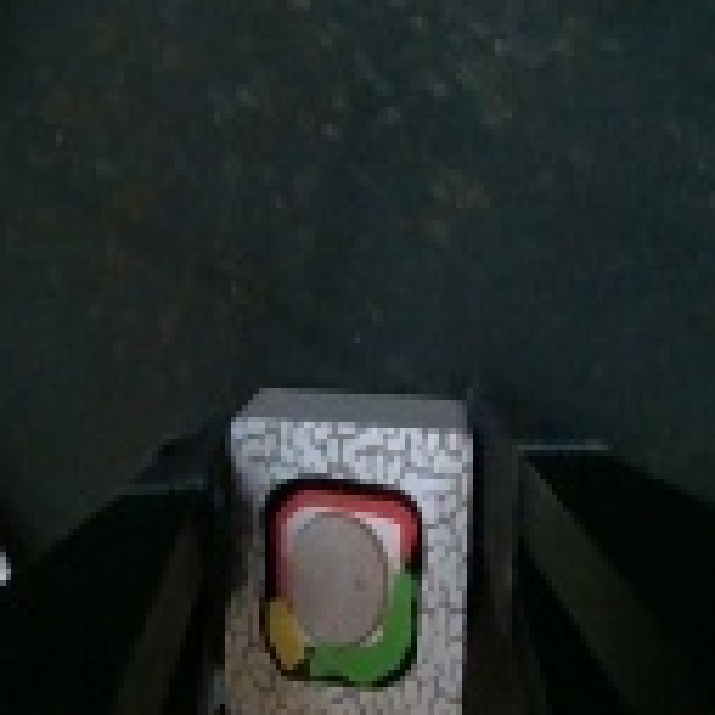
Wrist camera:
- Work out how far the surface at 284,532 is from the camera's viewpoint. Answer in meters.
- 0.13m
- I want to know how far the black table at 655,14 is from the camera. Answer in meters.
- 0.14m
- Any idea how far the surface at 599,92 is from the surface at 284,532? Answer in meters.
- 0.07m
